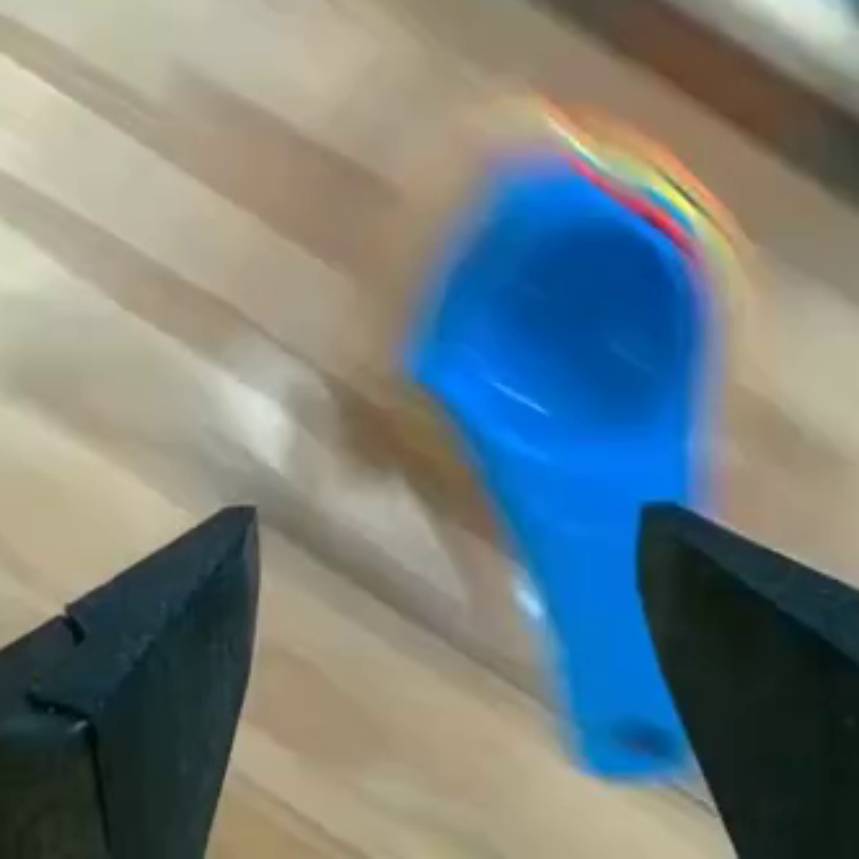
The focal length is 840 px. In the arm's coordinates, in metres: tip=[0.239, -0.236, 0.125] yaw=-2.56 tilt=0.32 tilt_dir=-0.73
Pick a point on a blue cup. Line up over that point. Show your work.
Blue cup: pixel (573, 420)
Where the gripper would land: (452, 440)
Error right in the picture ≈ 0.033 m
Error up in the picture ≈ 0.007 m
Picture right, in the arm's axes = (cos(yaw), sin(yaw)) = (cos(-2.56), sin(-2.56)) = (-0.836, -0.549)
Picture up, in the arm's axes = (-sin(yaw), cos(yaw)) = (0.549, -0.836)
Move = error right × picture right + error up × picture up = 0.033 × (-0.836, -0.549) + 0.007 × (0.549, -0.836) = (-0.024, -0.024) m
Goal = tip + move = (0.239, -0.236) + (-0.024, -0.024) = (0.215, -0.260) m
Length of the move = √((-0.024)² + (-0.024)²) = 0.034 m
Lined up before the move (within 0.02 m)? 0.034 ≥ 0.02, so no
